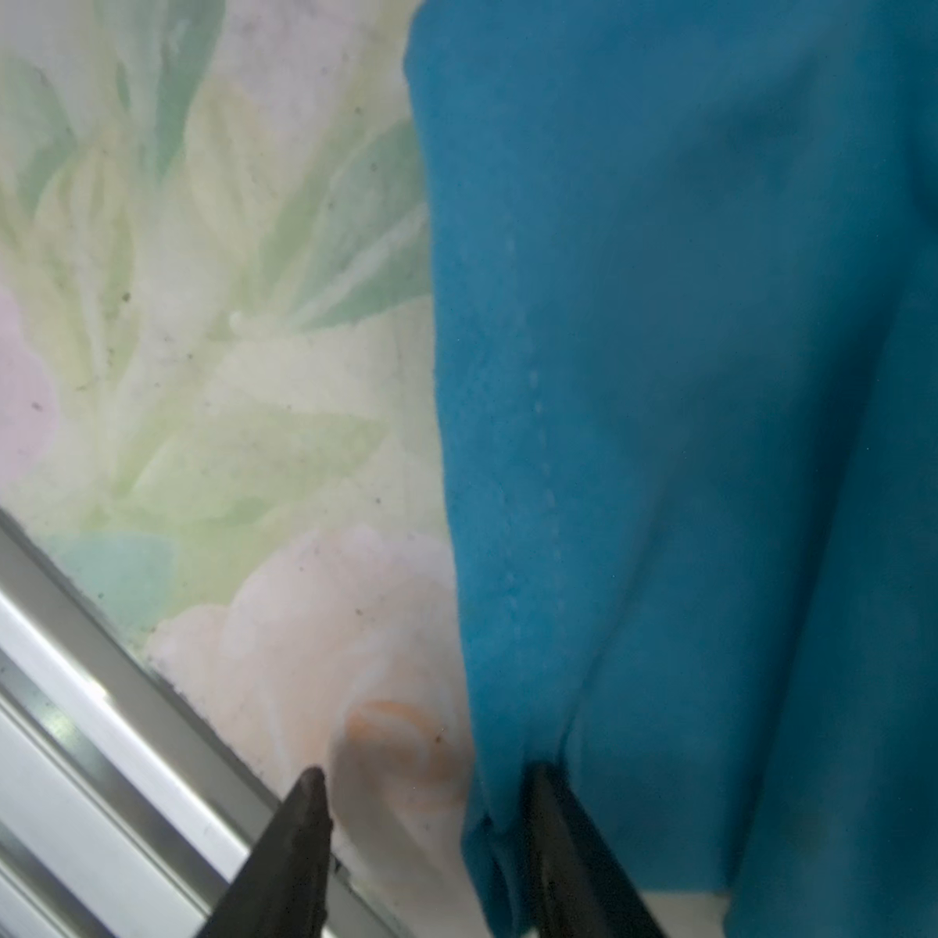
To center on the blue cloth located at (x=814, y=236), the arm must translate right.
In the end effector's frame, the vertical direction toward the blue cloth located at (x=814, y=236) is up.
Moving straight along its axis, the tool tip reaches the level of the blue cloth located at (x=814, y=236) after 24 mm.
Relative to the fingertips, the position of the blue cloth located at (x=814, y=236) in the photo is higher.
